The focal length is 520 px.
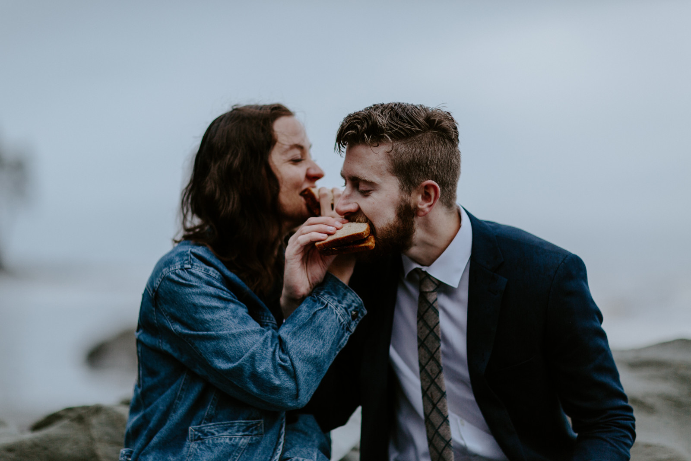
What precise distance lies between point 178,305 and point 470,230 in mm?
1481

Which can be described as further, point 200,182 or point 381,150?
point 200,182

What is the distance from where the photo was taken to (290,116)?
3.13m

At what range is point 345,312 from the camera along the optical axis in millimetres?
2512

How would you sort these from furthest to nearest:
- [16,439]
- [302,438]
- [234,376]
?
[16,439] > [302,438] > [234,376]

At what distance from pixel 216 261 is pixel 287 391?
0.75 meters

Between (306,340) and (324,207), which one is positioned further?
(324,207)

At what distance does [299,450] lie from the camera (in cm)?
258

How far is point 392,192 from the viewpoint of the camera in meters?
2.52

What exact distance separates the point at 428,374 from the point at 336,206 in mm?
950

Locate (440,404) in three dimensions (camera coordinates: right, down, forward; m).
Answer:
(0.46, 0.84, 2.50)

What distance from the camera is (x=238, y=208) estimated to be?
9.37 feet

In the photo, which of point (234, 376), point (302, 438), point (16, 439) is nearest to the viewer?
point (234, 376)

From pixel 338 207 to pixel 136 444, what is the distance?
1.50 m

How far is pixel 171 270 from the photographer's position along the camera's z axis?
2.48 meters

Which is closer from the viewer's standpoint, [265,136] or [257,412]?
[257,412]

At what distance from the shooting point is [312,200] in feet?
9.80

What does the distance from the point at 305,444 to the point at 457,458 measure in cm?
76

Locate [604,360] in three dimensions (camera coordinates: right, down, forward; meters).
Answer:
(1.16, 0.58, 2.32)

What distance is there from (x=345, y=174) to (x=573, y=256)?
115 cm

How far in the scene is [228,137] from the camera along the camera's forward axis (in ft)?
9.61

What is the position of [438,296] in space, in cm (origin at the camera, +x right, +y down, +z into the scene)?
(47, 33, 263)

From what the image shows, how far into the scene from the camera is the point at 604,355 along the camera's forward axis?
7.62 ft
